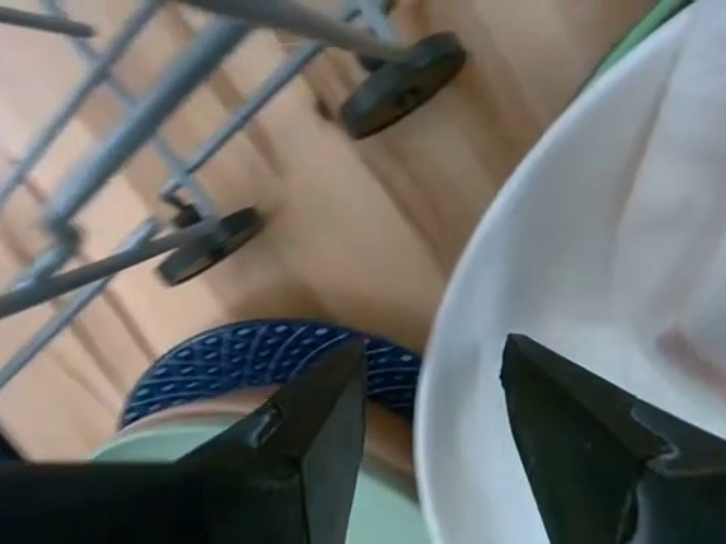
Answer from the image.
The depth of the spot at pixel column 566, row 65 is 0.15 m.
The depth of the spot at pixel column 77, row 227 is 0.24 m.
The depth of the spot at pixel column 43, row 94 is 0.23 m.
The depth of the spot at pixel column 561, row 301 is 0.14 m.
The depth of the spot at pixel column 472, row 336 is 0.12 m.
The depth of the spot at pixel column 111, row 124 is 0.22 m.
